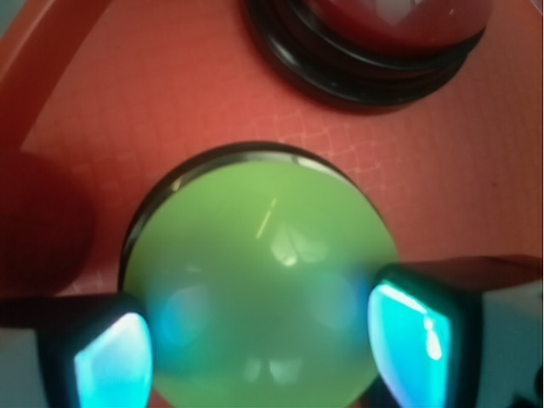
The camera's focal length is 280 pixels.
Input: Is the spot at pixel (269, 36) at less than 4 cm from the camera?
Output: no
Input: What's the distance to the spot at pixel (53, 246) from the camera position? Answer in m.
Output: Roughly 0.064 m.
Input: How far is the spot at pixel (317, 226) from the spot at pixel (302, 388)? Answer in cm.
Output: They're about 4.0 cm apart.
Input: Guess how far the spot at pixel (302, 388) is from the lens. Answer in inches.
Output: Looks like 2.6 in.
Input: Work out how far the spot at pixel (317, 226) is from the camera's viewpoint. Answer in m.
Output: 0.064 m, roughly.
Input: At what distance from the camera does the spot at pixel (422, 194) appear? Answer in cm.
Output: That's 10.4 cm.
